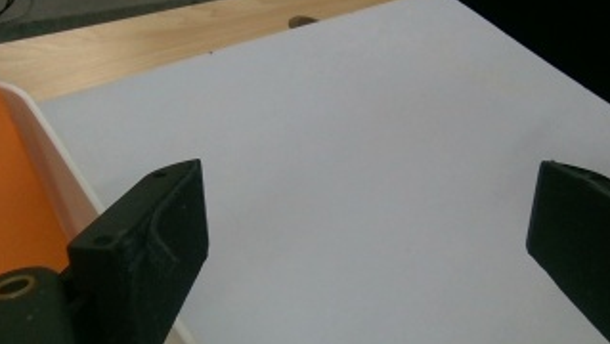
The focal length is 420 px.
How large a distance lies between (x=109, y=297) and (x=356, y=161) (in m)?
0.288

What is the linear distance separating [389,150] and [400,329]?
15.9cm

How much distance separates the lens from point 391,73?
437 mm

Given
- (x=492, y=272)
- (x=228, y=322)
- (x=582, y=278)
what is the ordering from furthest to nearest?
(x=492, y=272) > (x=228, y=322) > (x=582, y=278)

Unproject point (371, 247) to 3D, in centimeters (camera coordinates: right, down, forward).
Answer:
(4.8, 5.4, 29.4)

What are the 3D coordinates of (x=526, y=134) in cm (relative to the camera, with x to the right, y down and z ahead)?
(23.2, -3.9, 42.3)

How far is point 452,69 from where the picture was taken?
47.1 centimetres

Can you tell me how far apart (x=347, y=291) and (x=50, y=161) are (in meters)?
0.181

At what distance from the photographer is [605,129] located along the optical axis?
0.463 m

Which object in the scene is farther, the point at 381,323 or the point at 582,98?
the point at 582,98

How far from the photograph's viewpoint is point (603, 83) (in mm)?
885

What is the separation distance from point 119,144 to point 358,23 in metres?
0.311

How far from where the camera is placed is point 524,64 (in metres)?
0.519

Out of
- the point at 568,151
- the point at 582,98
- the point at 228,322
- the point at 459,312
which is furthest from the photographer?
the point at 582,98

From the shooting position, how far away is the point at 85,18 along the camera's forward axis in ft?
4.789

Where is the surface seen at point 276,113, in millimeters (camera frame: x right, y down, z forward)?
(-24, -50, 359)

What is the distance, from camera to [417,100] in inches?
16.48

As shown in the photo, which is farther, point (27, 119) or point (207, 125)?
point (207, 125)

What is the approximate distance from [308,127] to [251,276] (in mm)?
147

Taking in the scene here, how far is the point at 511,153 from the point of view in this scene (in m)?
0.397

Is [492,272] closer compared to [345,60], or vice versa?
[492,272]

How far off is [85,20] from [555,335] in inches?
63.96

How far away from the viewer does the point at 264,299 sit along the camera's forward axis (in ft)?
0.829
